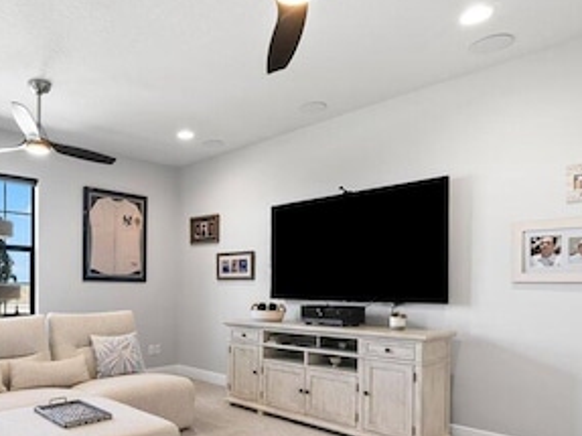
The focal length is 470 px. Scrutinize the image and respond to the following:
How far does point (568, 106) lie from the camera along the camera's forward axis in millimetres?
3555

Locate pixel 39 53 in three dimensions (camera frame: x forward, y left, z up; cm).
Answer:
(298, 168, 108)

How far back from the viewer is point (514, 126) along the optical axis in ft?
12.3

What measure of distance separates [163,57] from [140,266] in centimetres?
294

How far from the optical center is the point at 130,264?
5354 mm

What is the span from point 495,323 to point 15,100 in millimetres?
4034

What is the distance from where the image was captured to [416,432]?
127 inches

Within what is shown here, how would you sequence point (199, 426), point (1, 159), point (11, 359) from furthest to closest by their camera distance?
point (1, 159) → point (199, 426) → point (11, 359)

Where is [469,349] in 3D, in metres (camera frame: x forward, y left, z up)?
(3.68, -1.21, -0.99)

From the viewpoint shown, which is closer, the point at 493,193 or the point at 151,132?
the point at 493,193

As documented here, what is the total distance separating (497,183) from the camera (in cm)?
375

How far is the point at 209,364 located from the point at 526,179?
3554 mm

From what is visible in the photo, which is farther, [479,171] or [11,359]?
[479,171]

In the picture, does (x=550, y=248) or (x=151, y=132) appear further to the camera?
(x=151, y=132)

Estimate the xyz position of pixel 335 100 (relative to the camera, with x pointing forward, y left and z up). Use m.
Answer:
(4.26, -0.28, 0.92)

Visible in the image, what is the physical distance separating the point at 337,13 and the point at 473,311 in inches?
87.6

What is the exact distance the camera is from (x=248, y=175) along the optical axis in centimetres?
528

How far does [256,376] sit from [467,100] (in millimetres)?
2679

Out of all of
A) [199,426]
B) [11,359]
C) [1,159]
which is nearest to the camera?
[11,359]

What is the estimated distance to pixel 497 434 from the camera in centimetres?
348

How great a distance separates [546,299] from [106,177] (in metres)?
4.24

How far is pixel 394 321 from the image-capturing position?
3.74 metres

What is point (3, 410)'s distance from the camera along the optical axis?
91.0 inches
